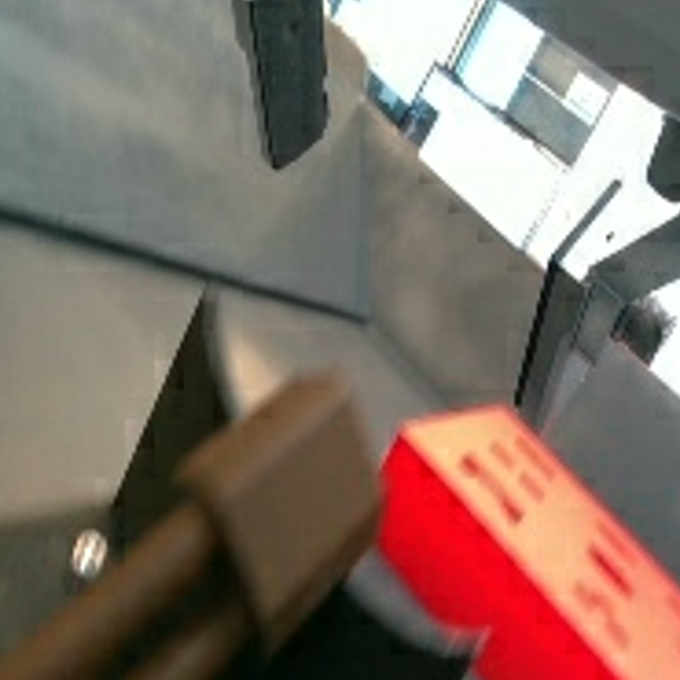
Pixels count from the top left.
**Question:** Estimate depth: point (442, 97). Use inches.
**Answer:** Estimated at 94 inches.

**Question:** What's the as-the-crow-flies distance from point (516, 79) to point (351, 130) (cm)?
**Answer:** That's roughly 287 centimetres.

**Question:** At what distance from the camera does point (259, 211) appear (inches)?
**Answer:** Maybe 19 inches.

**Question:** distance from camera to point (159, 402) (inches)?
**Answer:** About 8 inches.

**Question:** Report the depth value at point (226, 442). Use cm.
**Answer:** Its depth is about 14 centimetres.

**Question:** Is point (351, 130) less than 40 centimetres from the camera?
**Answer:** Nope

